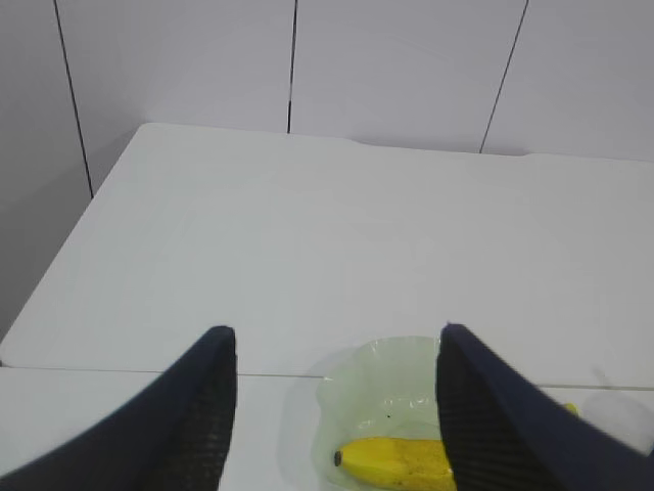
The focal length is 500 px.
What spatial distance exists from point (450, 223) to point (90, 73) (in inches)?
26.27

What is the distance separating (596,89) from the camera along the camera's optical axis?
956 millimetres

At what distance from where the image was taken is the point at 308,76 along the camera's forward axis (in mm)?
909

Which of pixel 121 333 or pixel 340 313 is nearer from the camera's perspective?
pixel 121 333

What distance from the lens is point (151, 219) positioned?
0.70 metres

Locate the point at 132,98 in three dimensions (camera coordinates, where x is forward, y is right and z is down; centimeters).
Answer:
(91.8, -35.5, -23.5)

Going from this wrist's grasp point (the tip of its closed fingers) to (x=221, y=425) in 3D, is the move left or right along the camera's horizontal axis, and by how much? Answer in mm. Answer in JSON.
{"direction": "left", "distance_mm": 25}

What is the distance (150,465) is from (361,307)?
0.54 meters

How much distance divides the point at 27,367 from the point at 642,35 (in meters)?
1.05

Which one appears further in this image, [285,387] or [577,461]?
[285,387]

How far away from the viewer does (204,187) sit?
78.6cm

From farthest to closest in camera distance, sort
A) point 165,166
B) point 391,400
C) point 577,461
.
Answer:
point 165,166 → point 391,400 → point 577,461

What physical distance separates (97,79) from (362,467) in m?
0.80

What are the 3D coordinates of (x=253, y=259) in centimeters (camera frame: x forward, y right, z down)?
(65.5, -9.7, 4.0)

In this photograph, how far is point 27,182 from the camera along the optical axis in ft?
3.31

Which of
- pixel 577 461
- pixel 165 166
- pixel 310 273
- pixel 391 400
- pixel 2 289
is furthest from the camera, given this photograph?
pixel 2 289

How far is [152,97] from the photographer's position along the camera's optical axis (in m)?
0.92

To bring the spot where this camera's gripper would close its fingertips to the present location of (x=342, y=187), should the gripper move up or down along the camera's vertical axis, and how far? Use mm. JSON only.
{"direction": "up", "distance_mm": 99}

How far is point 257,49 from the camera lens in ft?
2.87

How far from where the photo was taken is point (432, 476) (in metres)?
0.41

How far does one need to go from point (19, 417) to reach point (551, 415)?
1.619 feet

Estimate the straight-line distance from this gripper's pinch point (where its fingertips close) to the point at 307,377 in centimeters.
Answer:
40.8

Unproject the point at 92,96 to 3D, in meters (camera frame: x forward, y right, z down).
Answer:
(0.912, -0.424, -0.237)

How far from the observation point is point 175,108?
934 millimetres

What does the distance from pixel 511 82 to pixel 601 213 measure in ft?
0.94

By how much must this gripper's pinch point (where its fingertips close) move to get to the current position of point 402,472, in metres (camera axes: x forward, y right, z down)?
(0.286, 0.057, 0.164)
